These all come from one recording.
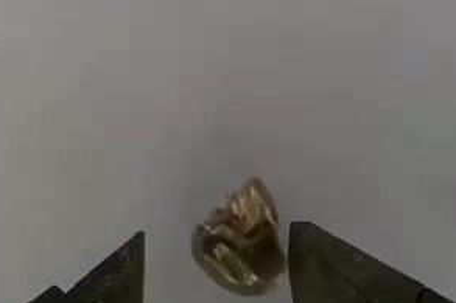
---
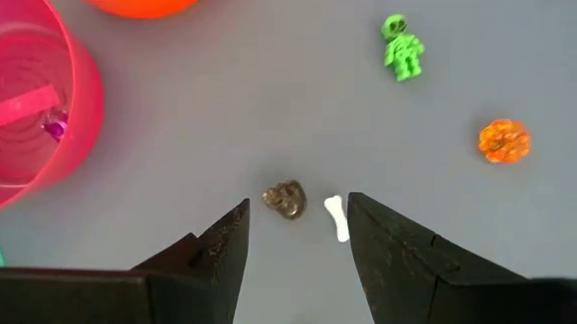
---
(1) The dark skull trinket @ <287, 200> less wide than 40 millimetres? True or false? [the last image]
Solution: true
